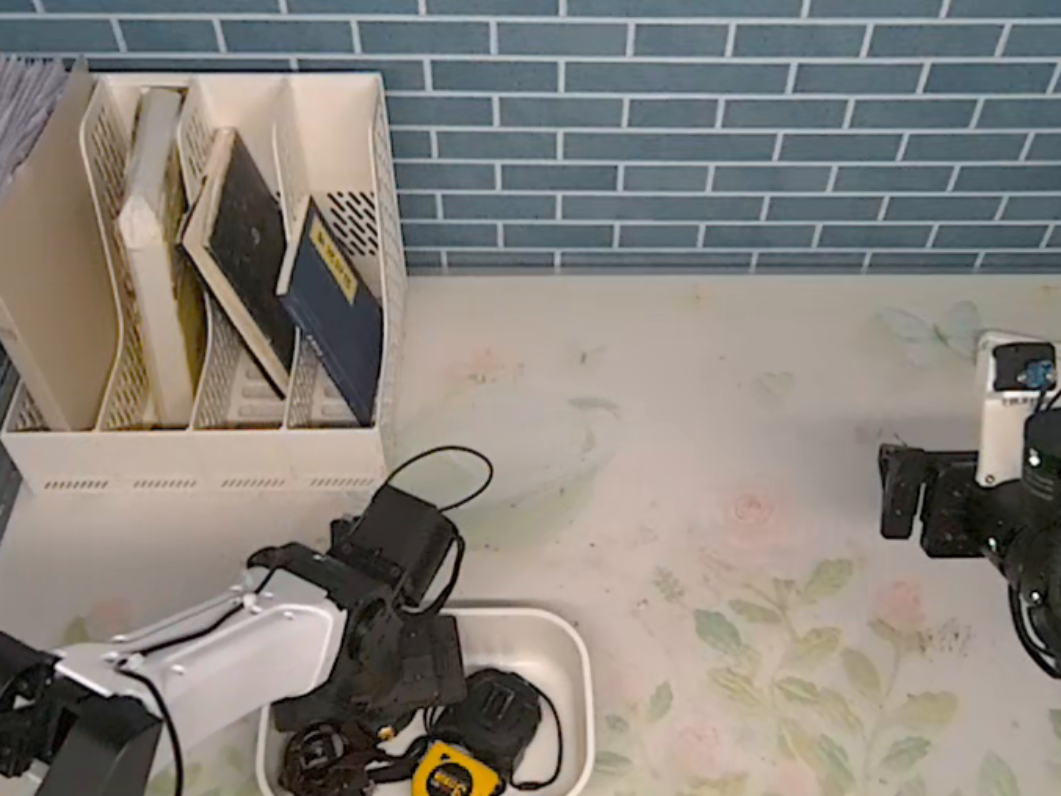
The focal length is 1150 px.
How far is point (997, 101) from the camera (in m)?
1.11
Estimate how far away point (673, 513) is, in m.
1.05
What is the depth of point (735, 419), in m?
1.13
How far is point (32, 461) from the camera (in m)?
1.02
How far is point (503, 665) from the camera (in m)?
0.94
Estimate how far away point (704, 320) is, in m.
1.21
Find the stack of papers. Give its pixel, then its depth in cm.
(16, 99), 94.4 cm
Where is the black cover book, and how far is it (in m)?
(235, 242), 1.009 m
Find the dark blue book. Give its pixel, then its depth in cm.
(334, 304), 108.1 cm
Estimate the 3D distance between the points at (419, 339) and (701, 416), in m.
0.30
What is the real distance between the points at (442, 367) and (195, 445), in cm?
25.7
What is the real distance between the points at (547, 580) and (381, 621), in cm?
32.1
